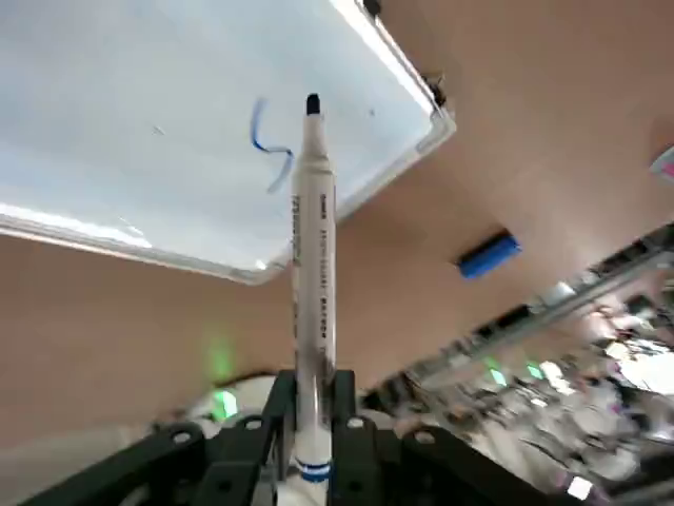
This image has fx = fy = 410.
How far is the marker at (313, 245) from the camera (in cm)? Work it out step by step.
Physical size ~ 13.2 cm
Opposite edges: (313, 94), (313, 482)
Size in the image = 482 - 94 = 388 px
Depth = focal length * physical size / size in the image = 410 * 13.2 / 388 = 13.9 cm
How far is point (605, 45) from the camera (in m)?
0.416
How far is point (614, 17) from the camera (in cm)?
38.9
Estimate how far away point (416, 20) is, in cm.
31.1
